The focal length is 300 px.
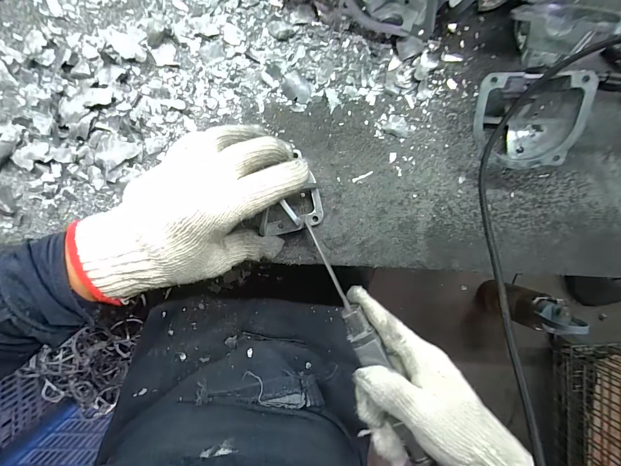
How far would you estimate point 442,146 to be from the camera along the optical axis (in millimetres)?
296

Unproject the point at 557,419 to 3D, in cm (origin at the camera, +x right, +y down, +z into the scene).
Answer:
(91.4, 69.1, 110.7)

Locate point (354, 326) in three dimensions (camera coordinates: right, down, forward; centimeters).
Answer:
(3.9, 8.4, 26.9)

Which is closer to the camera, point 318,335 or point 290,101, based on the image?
point 290,101

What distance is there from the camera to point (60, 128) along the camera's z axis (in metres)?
0.270

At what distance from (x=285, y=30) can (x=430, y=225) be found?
23.2 centimetres

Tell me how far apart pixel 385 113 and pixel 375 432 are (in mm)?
298

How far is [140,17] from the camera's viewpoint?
277mm

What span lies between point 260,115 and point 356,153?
99 millimetres

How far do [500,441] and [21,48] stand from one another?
1.724 feet

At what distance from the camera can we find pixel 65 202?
27.7 centimetres

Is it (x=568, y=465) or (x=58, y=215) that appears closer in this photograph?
(x=58, y=215)

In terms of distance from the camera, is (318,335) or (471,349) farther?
(471,349)

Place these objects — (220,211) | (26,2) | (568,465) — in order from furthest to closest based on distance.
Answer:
(568,465)
(26,2)
(220,211)

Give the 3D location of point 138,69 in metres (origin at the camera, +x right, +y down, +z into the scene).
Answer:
(-0.160, -0.151, 0.277)

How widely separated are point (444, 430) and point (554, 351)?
4.136ft

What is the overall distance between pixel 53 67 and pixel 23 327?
0.752ft

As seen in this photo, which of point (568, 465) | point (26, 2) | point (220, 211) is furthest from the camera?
point (568, 465)

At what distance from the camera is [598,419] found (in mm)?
980

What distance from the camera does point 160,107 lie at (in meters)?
0.278

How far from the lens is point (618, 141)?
307 millimetres

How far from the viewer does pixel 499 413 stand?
45.85 inches

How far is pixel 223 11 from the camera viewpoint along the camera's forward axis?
27.9 cm
